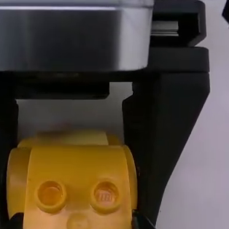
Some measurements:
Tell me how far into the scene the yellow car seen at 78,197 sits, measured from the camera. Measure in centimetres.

~8.7 centimetres

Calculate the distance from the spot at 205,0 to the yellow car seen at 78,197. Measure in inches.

~8.4 inches

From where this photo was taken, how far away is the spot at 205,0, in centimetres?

~24.3 centimetres

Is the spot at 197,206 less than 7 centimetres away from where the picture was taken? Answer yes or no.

No

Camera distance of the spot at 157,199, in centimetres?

~11.9 centimetres

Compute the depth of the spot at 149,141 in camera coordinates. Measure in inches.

~4.3 inches

